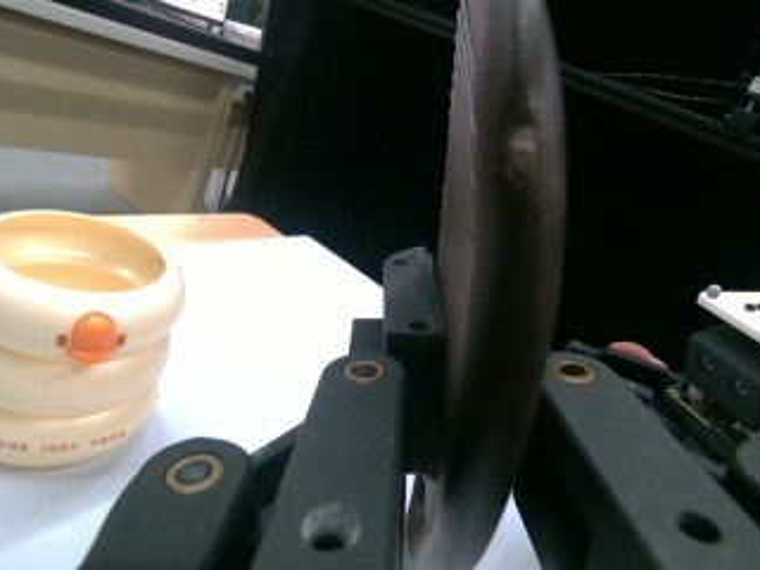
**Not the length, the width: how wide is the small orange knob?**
Looks like 0.9 inches.

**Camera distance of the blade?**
About 2.3 inches from the camera.

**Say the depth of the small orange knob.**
Maybe 8.4 inches.

